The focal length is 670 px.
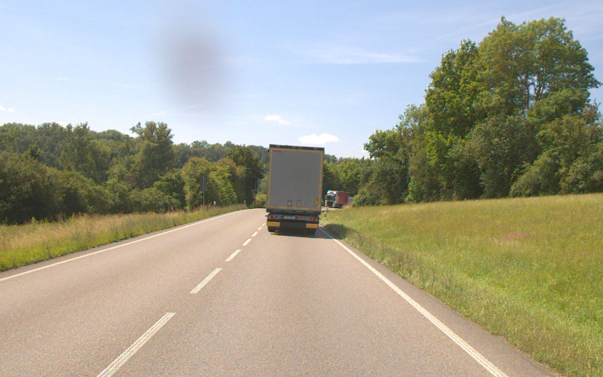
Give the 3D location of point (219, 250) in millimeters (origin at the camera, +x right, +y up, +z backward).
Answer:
(-2359, -1697, -19351)

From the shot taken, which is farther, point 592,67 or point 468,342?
point 592,67

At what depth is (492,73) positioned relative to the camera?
70922 millimetres

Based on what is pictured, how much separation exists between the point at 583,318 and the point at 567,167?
159 ft

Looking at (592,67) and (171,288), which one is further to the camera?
(592,67)

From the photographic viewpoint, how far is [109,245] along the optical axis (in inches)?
788

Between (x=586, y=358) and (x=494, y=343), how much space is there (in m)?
1.28

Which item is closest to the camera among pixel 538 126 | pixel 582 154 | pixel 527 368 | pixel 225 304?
pixel 527 368

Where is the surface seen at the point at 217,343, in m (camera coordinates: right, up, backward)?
(-0.90, -1.58, -7.21)

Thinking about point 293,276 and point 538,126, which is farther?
point 538,126

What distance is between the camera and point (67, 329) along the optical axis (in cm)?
780

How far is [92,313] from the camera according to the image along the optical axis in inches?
346

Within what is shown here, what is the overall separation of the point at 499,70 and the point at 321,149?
157 ft

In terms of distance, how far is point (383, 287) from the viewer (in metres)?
11.8

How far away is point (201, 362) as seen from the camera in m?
6.37

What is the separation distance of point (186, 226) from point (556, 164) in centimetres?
3882

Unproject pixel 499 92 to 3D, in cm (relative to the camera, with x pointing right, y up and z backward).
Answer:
(1992, 919, -6752)

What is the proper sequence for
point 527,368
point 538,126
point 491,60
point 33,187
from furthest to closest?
point 33,187 → point 491,60 → point 538,126 → point 527,368

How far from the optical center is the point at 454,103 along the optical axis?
72.9 metres

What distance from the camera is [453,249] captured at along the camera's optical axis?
21396 millimetres

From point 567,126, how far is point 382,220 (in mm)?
22008

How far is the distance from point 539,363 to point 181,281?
286 inches

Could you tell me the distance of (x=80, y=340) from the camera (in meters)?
7.16
